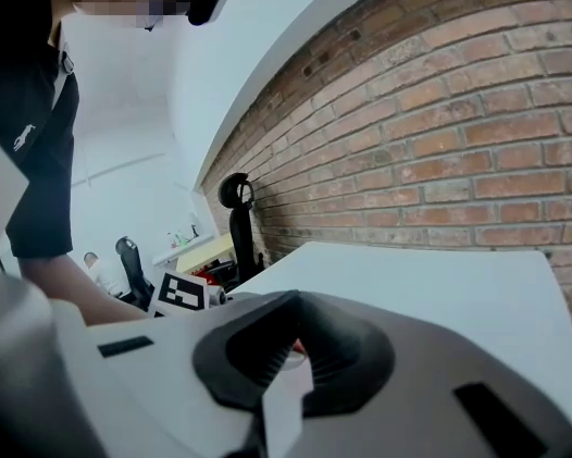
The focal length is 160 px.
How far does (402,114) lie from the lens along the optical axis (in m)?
0.270

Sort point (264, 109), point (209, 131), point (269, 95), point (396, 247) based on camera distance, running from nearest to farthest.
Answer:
point (396, 247)
point (269, 95)
point (264, 109)
point (209, 131)

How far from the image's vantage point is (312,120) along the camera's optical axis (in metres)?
0.470

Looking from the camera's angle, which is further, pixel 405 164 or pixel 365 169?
pixel 365 169

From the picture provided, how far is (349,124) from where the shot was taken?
384mm

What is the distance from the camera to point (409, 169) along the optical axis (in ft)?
1.040

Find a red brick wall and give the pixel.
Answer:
(484, 133)

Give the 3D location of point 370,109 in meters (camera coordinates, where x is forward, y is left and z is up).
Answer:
(0.322, -0.209, 0.305)

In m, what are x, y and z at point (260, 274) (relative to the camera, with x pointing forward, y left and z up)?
(0.615, 0.097, -0.171)

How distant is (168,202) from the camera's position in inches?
77.09

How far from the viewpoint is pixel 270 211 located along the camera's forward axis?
0.919 metres

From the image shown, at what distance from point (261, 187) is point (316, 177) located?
41.4 cm

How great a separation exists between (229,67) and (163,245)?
2123 mm

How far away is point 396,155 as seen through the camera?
12.87 inches

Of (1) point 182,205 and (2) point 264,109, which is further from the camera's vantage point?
(1) point 182,205

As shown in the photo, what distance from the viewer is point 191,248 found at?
1765mm

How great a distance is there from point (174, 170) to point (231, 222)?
196.8cm

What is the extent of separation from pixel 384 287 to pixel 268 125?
740mm
